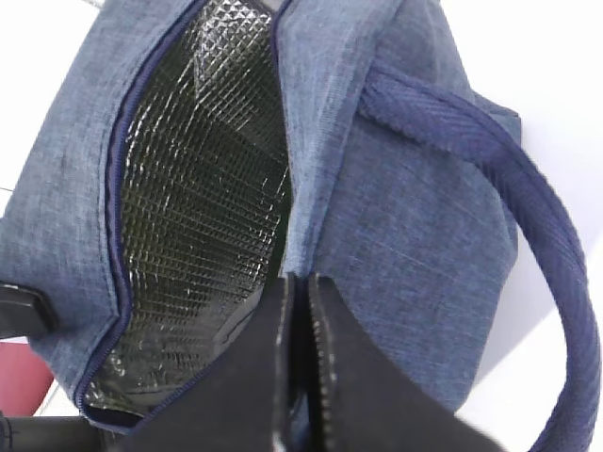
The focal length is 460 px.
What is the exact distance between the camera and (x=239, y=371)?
0.248 feet

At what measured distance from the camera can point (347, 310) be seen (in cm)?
9.7

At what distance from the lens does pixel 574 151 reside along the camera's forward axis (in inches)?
9.73

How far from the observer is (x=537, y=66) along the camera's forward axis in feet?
0.890

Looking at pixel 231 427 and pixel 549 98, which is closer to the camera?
pixel 231 427

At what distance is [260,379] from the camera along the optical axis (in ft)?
0.241

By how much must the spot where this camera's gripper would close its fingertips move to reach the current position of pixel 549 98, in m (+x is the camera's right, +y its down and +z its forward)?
(0.139, -0.087, 0.141)

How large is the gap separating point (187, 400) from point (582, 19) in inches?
11.38

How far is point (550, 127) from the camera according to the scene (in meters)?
0.258

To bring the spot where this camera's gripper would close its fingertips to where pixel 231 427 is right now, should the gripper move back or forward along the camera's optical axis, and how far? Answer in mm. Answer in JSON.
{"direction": "back", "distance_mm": 60}

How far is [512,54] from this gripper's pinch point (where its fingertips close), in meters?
0.239

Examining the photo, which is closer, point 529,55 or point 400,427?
point 400,427

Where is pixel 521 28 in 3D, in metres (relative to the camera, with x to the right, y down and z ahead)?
(0.132, -0.109, 0.283)

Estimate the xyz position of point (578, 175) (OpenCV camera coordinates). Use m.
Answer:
(0.143, -0.017, 0.243)

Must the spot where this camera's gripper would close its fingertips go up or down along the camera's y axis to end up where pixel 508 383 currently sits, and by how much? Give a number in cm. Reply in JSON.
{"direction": "down", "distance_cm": 6.7}

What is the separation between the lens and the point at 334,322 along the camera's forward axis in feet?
0.290

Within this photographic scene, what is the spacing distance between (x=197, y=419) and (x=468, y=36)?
31.0 centimetres

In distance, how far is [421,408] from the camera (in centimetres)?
6.6

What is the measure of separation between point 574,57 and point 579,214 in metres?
0.088

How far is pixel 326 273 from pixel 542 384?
18.4 centimetres

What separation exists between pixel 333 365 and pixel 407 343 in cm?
8.0

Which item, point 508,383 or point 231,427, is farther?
point 508,383

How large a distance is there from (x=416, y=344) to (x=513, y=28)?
227mm

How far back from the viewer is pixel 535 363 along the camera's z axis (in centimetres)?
23.9

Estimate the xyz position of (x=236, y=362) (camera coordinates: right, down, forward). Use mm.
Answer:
(-11, 26, 79)
